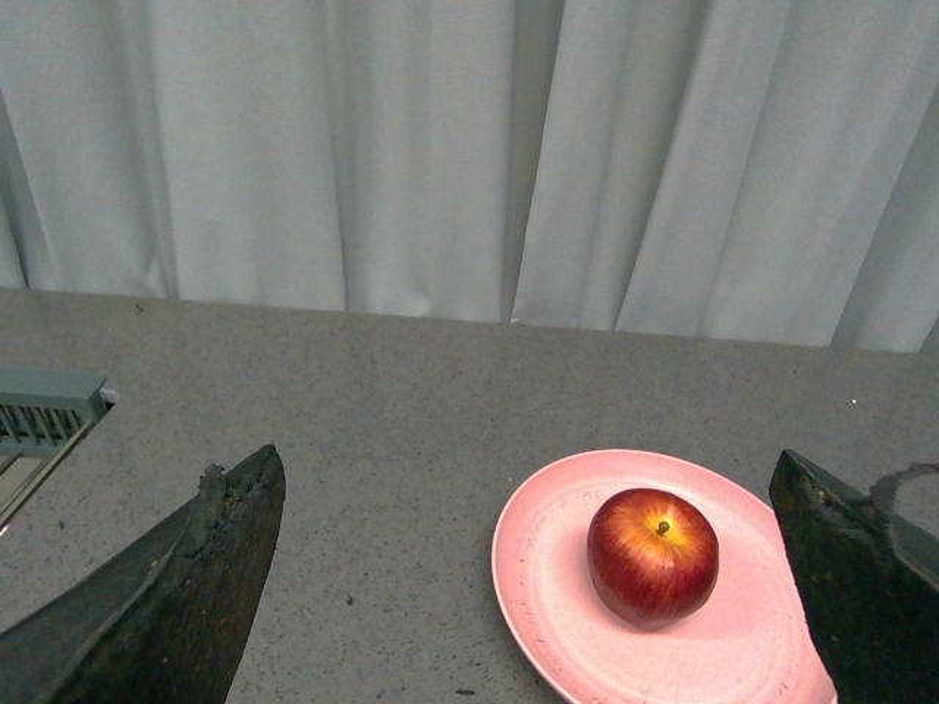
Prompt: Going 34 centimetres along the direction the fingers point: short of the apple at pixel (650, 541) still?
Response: No.

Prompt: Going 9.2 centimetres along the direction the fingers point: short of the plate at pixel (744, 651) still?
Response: Yes.

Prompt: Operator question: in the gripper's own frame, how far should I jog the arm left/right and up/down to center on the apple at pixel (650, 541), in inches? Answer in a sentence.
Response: In the gripper's own frame, pointing the fingers straight at the apple at pixel (650, 541) calls for a shift of 3.9 inches right and 8.0 inches down.

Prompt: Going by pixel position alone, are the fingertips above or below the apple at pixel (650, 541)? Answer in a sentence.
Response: In the picture, the fingertips are above the apple at pixel (650, 541).

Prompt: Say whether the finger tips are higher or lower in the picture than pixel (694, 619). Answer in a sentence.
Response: In the picture, the finger tips appear higher than pixel (694, 619).

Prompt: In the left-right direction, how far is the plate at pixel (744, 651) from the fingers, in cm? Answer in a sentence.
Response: The left-right offset of the plate at pixel (744, 651) with respect to the end effector is 16.5 centimetres right.

